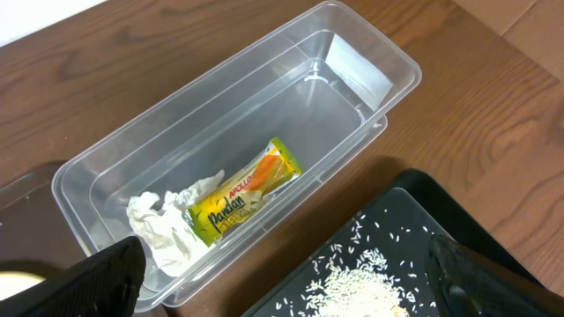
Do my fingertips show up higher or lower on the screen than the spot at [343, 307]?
higher
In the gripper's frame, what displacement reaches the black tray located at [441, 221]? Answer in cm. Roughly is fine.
18 cm to the right, 12 cm down and 19 cm forward
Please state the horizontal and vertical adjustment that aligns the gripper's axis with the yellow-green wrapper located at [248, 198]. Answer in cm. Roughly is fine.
3 cm to the left and 10 cm down
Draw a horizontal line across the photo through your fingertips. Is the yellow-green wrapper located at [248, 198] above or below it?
above
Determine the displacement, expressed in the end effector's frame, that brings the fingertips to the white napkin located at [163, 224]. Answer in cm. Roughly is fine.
11 cm to the left, 10 cm down and 15 cm forward
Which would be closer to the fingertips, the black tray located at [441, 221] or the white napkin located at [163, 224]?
the white napkin
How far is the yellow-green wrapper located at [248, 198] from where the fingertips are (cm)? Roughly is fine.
21 cm
